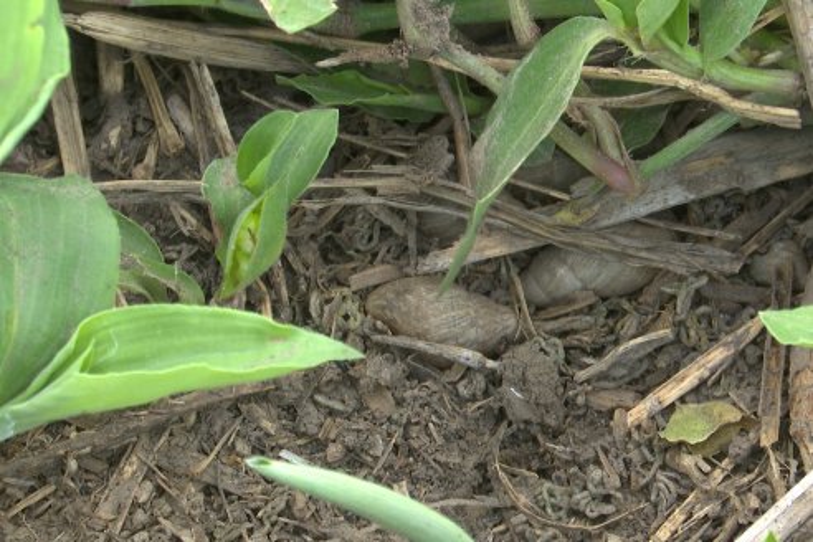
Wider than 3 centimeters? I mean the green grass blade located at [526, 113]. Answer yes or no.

no

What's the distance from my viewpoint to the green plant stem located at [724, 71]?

approx. 53 centimeters

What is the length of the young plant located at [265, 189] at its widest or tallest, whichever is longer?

approx. 6 centimeters

